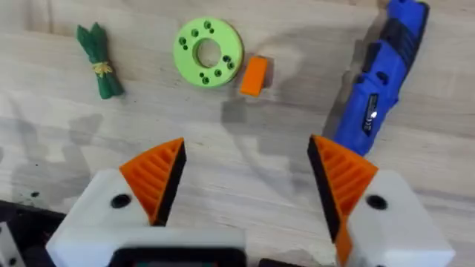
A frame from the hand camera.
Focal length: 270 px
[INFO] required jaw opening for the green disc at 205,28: 89 millimeters
